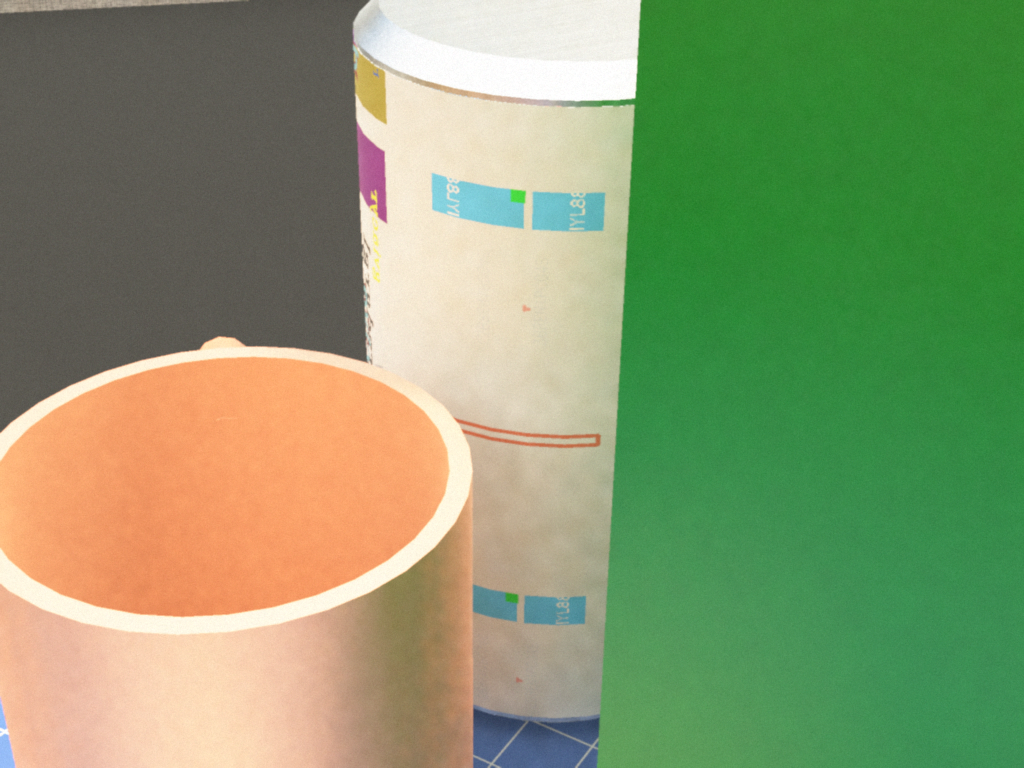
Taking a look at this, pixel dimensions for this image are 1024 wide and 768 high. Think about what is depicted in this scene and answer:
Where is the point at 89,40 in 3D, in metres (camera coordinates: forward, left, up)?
(3.401, 0.954, 0.776)

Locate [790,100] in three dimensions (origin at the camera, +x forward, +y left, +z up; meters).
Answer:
(0.121, -0.022, 0.023)

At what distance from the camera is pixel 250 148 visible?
2.87 m

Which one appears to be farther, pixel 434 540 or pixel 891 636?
pixel 434 540

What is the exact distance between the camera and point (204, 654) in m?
0.17

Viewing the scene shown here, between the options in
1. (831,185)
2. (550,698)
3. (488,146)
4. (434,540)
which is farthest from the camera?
(550,698)

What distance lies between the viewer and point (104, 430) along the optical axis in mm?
222

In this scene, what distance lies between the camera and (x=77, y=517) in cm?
22.4

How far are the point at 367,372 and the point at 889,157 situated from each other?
116mm

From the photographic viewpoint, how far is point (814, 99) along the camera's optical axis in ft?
0.40

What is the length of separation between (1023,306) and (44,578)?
5.93 inches

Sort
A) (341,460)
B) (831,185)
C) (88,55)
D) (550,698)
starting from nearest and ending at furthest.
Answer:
1. (831,185)
2. (341,460)
3. (550,698)
4. (88,55)

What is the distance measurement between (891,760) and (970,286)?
5.3cm

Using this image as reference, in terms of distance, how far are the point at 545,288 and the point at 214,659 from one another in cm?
7.5

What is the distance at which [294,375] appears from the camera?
0.746ft

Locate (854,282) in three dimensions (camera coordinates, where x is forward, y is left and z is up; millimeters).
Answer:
(126, -29, 9)

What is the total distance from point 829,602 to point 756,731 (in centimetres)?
1.9

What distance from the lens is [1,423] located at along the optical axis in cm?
203.2

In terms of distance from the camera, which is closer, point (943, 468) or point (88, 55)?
point (943, 468)

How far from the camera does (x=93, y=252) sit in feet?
8.13

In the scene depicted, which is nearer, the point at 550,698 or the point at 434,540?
the point at 434,540

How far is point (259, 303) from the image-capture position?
233.4 cm

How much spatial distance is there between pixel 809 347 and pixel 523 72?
8.8 cm
